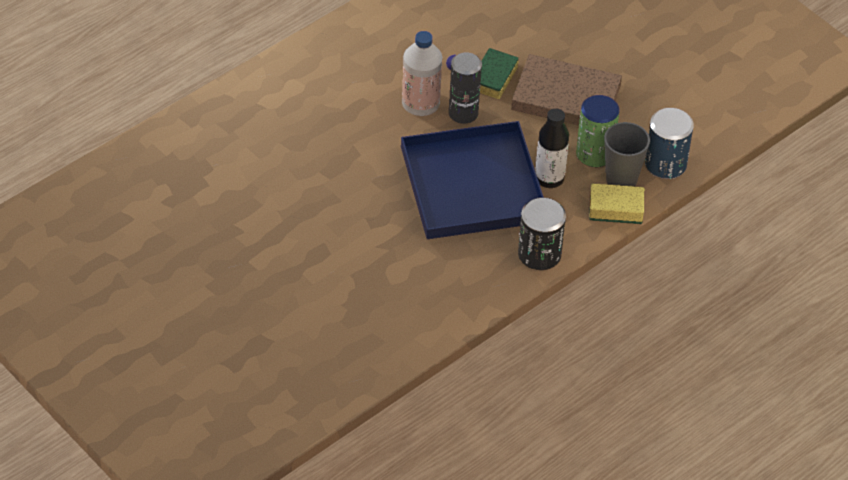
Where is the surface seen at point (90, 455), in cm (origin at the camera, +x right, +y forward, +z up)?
(-53.0, 415.2, -34.3)

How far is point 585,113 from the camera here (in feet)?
14.67

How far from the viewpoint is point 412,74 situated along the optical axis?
454.8cm

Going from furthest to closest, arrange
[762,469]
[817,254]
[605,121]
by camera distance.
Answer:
1. [817,254]
2. [762,469]
3. [605,121]

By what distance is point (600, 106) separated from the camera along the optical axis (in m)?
4.48

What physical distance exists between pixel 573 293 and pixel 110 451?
1.42 meters

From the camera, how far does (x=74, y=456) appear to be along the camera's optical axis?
4.99 m

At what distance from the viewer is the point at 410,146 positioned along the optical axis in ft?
14.99

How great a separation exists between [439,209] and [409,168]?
3.69 inches

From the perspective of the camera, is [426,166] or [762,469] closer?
[426,166]

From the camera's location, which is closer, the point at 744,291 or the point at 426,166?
the point at 426,166

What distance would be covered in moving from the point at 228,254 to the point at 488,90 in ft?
1.92

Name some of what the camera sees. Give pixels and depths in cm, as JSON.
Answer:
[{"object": "cup", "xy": [625, 153], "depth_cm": 452.9}, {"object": "sponge", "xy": [616, 204], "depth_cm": 445.9}]

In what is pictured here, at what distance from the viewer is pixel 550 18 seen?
15.712 feet

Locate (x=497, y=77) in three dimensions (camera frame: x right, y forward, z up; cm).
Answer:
(13.1, 465.1, 29.0)

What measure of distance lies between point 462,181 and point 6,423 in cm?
110.9

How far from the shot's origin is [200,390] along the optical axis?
4.21m

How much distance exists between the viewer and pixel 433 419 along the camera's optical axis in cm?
507.2
